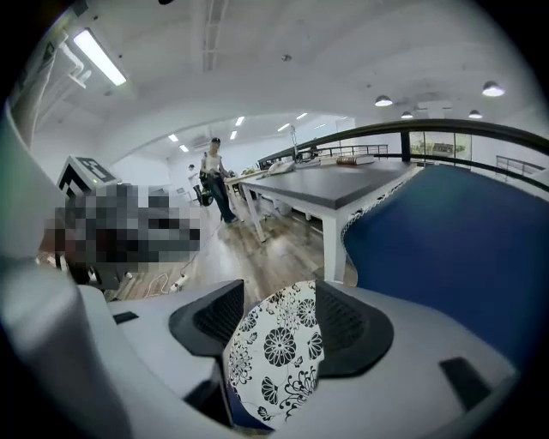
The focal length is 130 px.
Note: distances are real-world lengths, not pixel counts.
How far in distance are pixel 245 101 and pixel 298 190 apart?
325.5 centimetres

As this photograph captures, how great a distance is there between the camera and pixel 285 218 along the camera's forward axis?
2018 mm

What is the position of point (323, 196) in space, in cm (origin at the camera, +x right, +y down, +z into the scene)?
(11.3, -5.1, 29.3)

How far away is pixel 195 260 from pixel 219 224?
3.514 ft

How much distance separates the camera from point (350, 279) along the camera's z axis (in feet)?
2.76

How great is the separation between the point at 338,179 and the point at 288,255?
0.95 metres

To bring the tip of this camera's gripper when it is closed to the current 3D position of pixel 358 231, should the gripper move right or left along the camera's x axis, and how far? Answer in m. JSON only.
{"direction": "right", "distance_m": 0.197}

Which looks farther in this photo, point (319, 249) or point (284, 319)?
point (319, 249)

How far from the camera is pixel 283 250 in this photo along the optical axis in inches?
51.87

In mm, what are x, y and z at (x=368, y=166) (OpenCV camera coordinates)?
(471, -263, 554)

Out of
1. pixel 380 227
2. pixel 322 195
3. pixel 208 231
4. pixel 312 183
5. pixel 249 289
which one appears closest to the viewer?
pixel 380 227

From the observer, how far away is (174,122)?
6.341 ft

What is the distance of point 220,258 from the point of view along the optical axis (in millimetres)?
1434

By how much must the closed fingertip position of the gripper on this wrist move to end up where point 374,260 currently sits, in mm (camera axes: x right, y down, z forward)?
(224, 39, 132)

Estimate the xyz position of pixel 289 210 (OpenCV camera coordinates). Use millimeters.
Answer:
(225, -130, 2132)

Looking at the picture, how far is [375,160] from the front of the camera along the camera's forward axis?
0.69 metres

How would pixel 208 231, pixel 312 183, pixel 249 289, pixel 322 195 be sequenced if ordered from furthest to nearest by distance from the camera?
pixel 208 231
pixel 249 289
pixel 312 183
pixel 322 195

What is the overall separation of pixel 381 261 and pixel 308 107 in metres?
4.06

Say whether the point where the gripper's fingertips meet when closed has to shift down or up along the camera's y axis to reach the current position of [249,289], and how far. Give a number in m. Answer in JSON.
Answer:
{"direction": "down", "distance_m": 0.526}

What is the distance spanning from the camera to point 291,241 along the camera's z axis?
1.43m

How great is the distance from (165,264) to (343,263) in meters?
2.21

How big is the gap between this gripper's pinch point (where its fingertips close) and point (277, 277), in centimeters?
101.5

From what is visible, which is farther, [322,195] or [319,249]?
[319,249]

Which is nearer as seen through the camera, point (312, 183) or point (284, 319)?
point (284, 319)

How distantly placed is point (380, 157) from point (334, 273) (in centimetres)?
100.2

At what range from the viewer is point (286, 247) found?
1.36 meters

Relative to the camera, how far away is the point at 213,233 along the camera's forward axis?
213.6 cm
